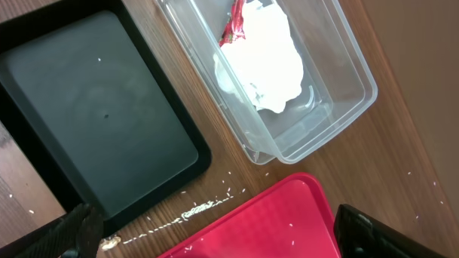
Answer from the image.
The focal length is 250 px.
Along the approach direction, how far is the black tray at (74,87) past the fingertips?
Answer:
24 cm or so.
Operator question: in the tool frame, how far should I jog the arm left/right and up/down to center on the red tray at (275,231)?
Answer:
The in-plane displacement from the gripper axis to the red tray at (275,231) amounts to 10 cm to the right and 26 cm down.
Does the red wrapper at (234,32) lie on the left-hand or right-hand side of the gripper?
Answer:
Right!
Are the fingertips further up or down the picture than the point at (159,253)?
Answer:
The fingertips are further up in the picture.
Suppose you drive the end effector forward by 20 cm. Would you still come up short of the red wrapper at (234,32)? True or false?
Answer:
true
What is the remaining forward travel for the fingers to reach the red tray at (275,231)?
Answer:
Looks like 22 cm.
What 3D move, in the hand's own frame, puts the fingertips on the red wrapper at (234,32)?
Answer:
It's 2 cm to the right, 4 cm up and 32 cm forward.
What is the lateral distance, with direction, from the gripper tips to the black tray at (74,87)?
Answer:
My estimate is 19 cm to the left.
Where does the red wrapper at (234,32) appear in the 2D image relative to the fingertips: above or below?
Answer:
In the 2D image, the red wrapper at (234,32) is above the fingertips.
